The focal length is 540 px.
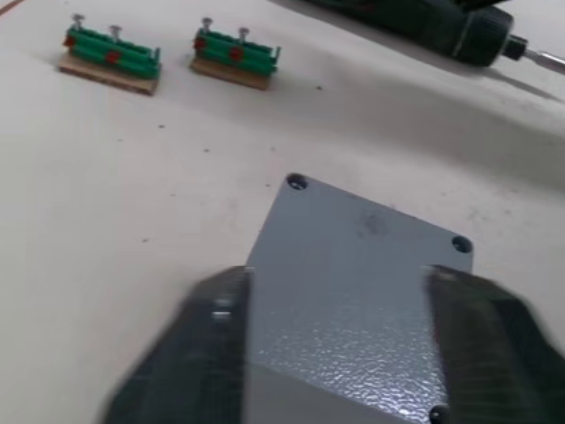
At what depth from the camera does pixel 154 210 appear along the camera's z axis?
23.1 centimetres

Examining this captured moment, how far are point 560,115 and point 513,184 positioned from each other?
0.095 meters

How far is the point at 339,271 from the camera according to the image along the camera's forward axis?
0.539 feet

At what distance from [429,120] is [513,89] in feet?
0.289

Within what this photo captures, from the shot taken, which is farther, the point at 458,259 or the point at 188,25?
the point at 188,25

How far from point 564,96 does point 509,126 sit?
73mm

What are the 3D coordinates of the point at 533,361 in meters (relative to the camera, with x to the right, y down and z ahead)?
(0.032, 0.019, 0.066)

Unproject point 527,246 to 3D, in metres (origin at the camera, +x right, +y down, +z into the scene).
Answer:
(0.122, 0.017, 0.264)

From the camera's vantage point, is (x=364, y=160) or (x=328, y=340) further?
(x=364, y=160)

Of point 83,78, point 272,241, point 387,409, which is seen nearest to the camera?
point 387,409

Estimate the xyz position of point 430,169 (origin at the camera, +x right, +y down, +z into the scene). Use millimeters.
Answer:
(79, -22, 287)

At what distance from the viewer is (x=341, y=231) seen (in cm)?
17.5

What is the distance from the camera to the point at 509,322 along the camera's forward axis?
0.073 metres

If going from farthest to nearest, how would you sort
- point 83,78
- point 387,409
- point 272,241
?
point 83,78
point 272,241
point 387,409

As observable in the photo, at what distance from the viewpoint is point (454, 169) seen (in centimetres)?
29.1

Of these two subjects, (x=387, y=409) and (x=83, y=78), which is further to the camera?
(x=83, y=78)

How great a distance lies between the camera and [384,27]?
0.376 meters

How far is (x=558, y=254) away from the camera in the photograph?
265mm

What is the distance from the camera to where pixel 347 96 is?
31.6 centimetres

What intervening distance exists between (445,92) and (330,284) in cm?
22.2

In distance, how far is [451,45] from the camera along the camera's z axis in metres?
0.366

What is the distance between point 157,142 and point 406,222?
0.435 feet

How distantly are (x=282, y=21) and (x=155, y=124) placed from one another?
0.131 m
